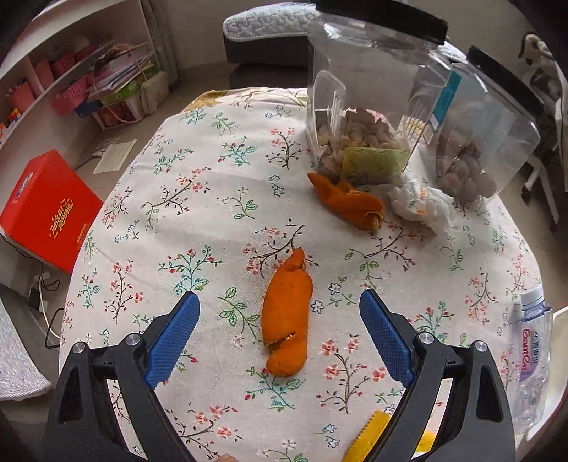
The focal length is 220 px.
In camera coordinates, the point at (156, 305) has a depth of 152mm.
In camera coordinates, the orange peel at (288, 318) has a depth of 128mm.
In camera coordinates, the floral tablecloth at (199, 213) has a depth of 187mm.
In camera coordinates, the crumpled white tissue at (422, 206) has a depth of 142mm.
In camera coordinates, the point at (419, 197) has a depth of 148mm.
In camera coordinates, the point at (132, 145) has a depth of 681mm.
